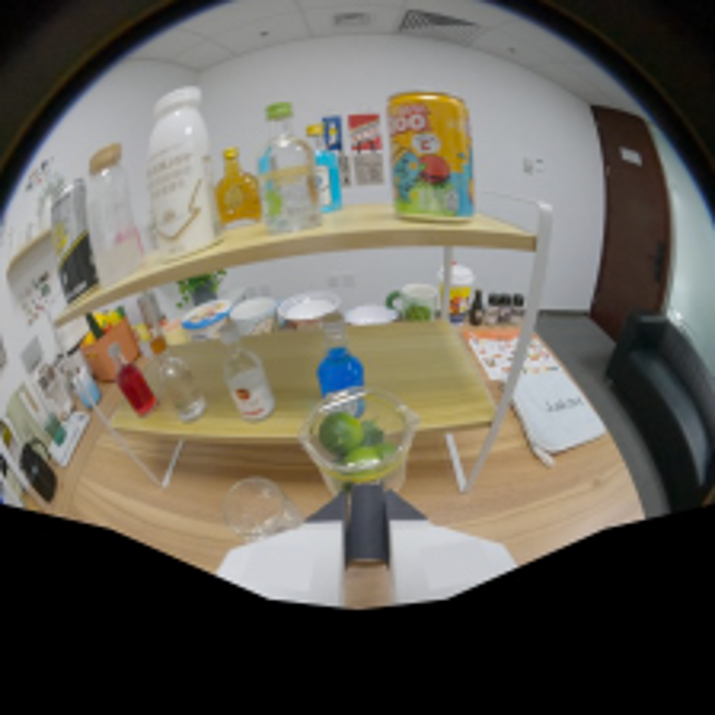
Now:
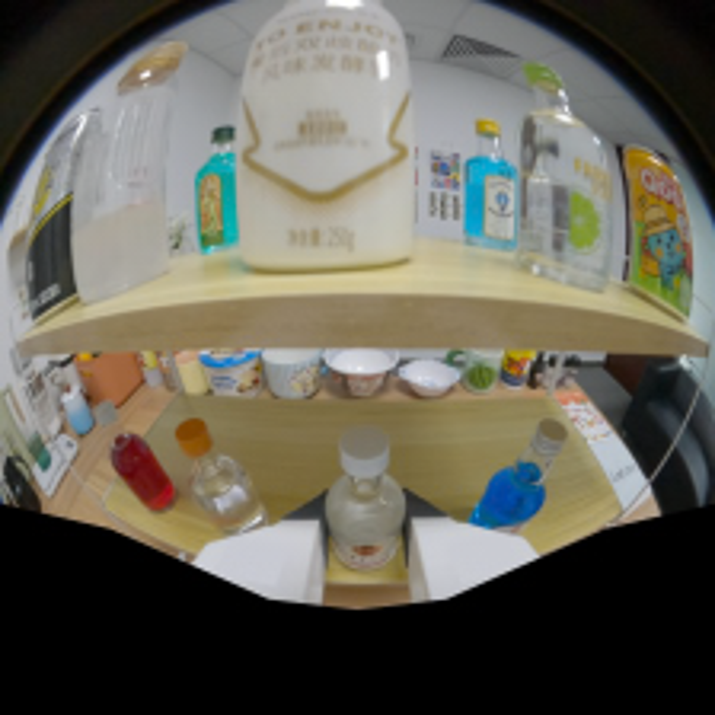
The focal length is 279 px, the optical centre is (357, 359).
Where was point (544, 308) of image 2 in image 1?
[226, 252]
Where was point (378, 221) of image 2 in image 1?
[193, 238]
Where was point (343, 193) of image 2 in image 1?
[181, 233]
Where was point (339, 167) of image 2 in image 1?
[178, 225]
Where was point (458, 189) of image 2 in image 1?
hidden
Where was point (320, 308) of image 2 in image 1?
[172, 269]
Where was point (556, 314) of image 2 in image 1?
[232, 253]
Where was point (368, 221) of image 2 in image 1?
[190, 239]
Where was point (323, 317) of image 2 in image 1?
[173, 271]
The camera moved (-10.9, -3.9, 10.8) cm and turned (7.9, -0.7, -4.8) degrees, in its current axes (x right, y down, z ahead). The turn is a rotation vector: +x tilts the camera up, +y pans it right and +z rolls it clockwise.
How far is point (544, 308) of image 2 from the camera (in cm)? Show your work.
In image 1: (226, 252)
Lens distortion: too large to triangulate
Depth ≈ 4.6 cm
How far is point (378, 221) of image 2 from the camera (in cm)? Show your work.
In image 1: (193, 238)
Lens distortion: too large to triangulate
Depth ≈ 5.8 cm
